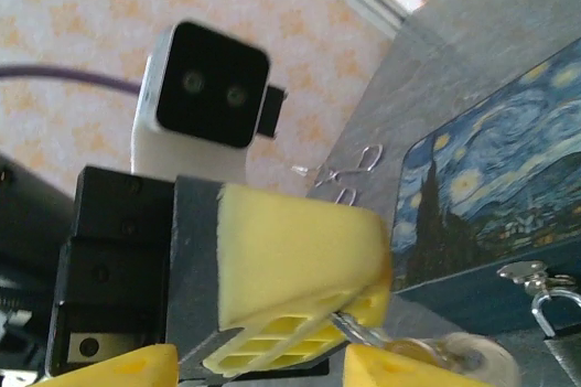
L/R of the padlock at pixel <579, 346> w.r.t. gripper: Right
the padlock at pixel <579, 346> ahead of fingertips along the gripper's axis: 0.085 metres
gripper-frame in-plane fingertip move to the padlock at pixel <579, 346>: 0.152 metres right, 0.079 metres down
